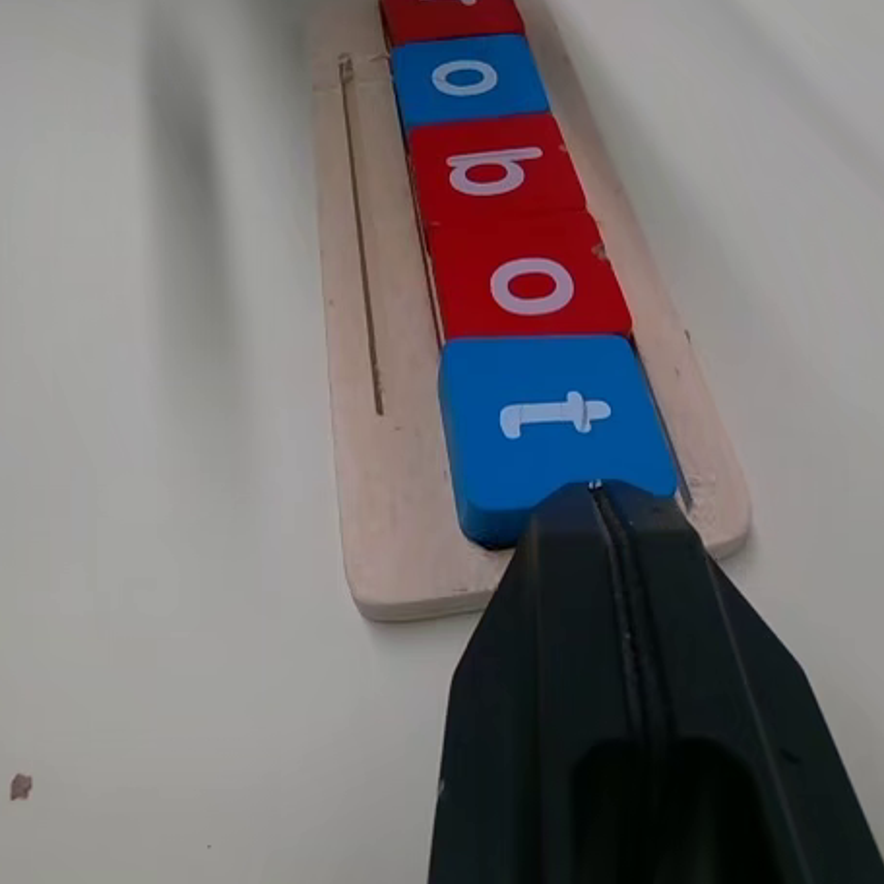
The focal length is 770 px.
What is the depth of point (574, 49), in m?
0.200
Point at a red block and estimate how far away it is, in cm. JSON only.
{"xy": [536, 276], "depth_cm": 13.6}
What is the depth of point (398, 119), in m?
0.170
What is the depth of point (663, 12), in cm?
21.1
